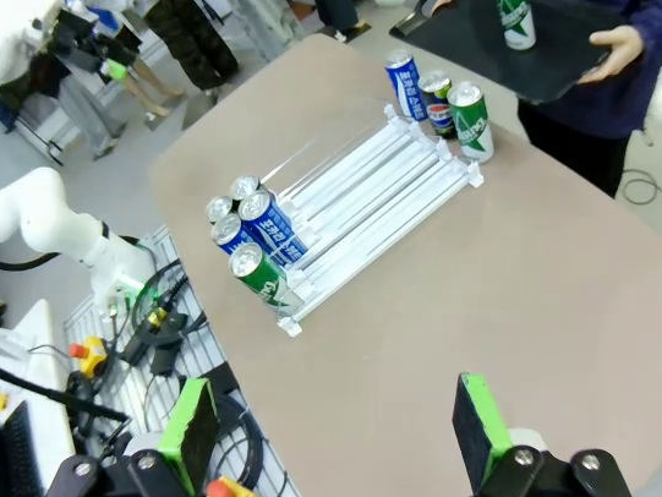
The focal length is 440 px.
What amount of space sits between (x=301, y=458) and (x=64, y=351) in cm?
92.0

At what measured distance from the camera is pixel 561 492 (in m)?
0.093

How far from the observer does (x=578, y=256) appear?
1.747 ft

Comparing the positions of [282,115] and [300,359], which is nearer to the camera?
[300,359]

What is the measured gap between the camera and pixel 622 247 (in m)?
0.508

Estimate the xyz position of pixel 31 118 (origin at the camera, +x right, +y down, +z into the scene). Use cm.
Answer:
(-328.9, -141.5, 391.7)

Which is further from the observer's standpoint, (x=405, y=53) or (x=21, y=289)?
(x=21, y=289)

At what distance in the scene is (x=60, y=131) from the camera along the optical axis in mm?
4267

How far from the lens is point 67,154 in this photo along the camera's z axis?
421.0cm

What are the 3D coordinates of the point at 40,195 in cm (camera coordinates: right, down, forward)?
(-62.5, -11.4, 80.7)

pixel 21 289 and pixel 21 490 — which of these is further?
pixel 21 289

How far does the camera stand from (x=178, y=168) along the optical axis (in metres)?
1.034

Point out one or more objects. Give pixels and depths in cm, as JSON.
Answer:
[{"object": "tray", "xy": [552, 52], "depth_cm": 54.6}, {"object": "red stop button", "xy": [223, 493], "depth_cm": 61.1}]

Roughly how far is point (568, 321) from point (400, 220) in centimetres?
29.4

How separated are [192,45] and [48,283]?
209.6 cm

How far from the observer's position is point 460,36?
2.127 ft

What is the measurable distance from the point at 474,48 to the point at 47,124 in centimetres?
497.4

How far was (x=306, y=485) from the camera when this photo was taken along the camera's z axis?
52.9cm
